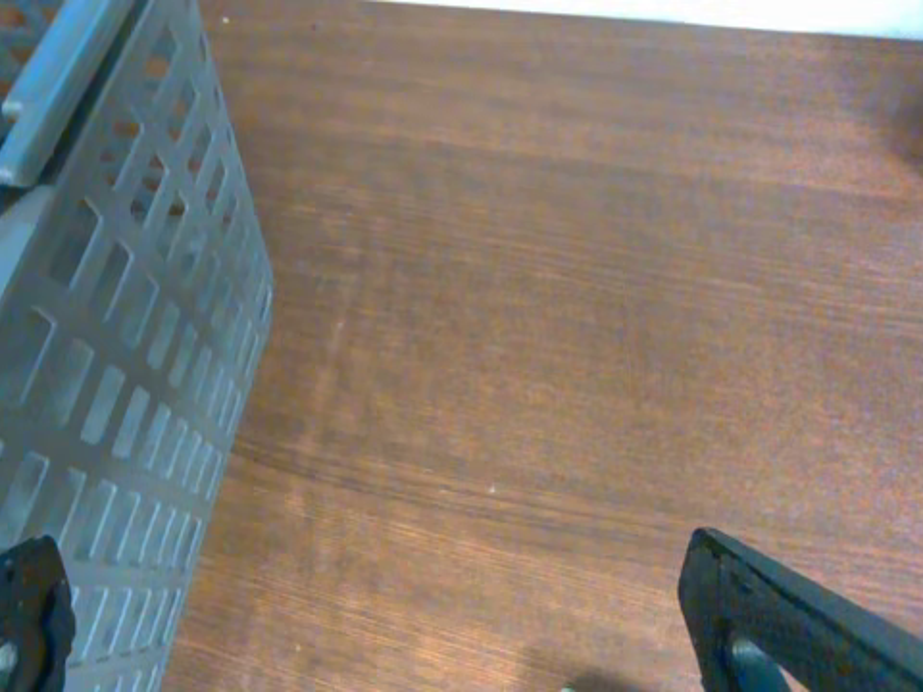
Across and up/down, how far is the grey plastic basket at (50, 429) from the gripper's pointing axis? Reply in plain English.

In gripper coordinates, pointing the fingers straight at the grey plastic basket at (50, 429) calls for a shift of 99 mm left and 33 mm down.

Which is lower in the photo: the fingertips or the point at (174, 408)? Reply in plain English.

In the photo, the fingertips appear lower than the point at (174, 408).

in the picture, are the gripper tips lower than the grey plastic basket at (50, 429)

Yes.

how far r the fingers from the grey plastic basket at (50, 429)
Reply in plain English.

Straight-line range from the fingertips to the grey plastic basket: 136 mm.

